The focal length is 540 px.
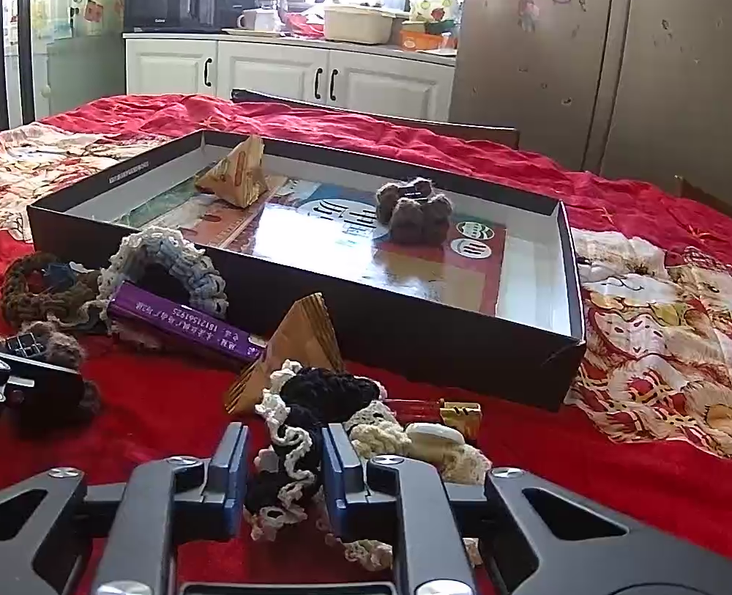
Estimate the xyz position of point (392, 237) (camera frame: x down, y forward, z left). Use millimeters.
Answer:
(-42, 378, -19)

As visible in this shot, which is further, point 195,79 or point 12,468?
point 195,79

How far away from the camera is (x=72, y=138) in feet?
1.796

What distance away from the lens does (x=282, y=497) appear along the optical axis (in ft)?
0.413

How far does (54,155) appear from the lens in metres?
0.503

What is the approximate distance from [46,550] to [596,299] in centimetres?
36.6

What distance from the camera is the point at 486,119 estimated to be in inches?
56.22

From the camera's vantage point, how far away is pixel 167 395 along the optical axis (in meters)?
0.224

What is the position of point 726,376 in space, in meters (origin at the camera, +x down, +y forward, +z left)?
(0.049, 0.294, -0.235)

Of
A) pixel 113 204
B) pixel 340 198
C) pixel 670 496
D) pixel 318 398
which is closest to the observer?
pixel 318 398

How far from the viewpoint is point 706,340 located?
331 millimetres

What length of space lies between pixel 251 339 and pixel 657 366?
229 millimetres

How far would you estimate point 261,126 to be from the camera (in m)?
0.644

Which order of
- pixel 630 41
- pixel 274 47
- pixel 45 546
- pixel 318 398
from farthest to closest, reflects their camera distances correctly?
pixel 274 47
pixel 630 41
pixel 318 398
pixel 45 546

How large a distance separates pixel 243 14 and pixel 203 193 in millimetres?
1863

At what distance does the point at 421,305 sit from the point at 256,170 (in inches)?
8.19

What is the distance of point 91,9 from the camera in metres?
1.885

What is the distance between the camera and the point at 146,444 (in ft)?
0.643

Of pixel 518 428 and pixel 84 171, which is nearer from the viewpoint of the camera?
pixel 518 428

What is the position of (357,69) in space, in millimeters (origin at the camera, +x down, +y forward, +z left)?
(-795, 1802, 12)

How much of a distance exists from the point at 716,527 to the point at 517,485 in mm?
183

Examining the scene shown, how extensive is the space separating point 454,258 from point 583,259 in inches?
4.83

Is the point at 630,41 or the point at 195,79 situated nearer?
the point at 630,41
